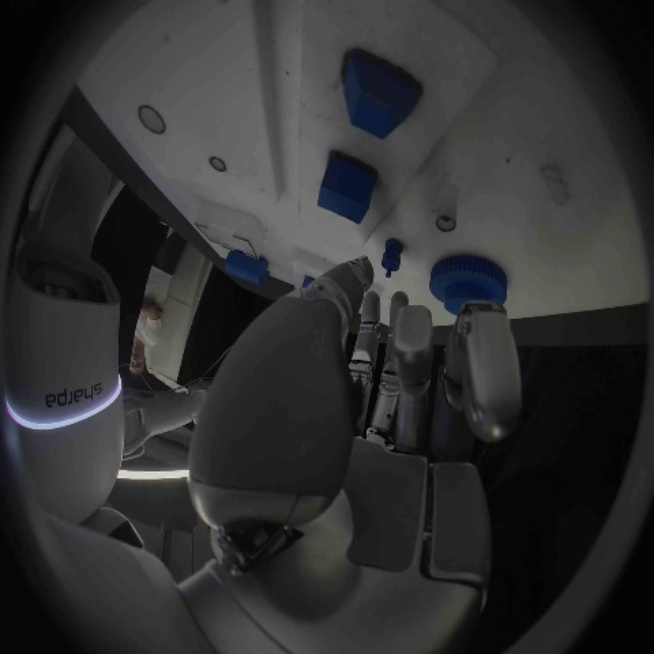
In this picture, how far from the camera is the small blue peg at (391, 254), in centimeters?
The depth is 12.0 centimeters.
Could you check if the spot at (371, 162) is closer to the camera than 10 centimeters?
Yep
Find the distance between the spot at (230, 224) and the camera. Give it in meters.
Around 0.150 meters.
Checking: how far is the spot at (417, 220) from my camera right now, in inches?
The spot at (417, 220) sits about 3.6 inches away.
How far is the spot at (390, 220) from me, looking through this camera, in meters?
0.102 meters, roughly.
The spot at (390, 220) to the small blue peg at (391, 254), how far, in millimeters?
It comes to 22 millimeters.
